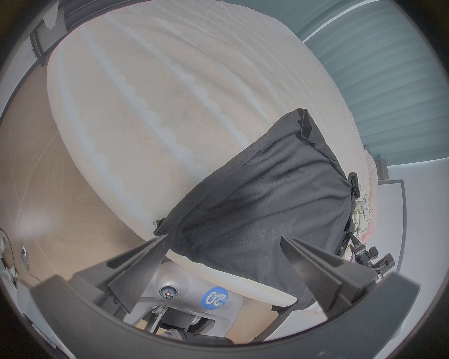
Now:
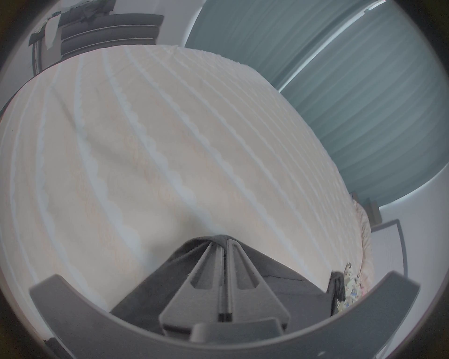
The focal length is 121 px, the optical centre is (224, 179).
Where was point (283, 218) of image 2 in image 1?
[321, 116]
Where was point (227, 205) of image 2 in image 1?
[300, 96]
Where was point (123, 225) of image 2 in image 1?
[271, 89]
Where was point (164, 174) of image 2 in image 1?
[276, 76]
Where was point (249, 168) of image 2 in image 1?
[303, 86]
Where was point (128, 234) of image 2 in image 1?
[274, 92]
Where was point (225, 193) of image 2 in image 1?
[298, 92]
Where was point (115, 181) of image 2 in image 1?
[261, 72]
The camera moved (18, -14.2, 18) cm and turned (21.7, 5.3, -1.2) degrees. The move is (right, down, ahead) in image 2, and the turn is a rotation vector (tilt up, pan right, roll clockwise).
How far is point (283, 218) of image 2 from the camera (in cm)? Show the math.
In image 1: (321, 116)
Lens distortion: too large to triangulate
Estimated depth ≈ 20.6 cm
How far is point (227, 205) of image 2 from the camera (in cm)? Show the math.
In image 1: (300, 96)
Lens distortion: too large to triangulate
Estimated depth ≈ 16.2 cm
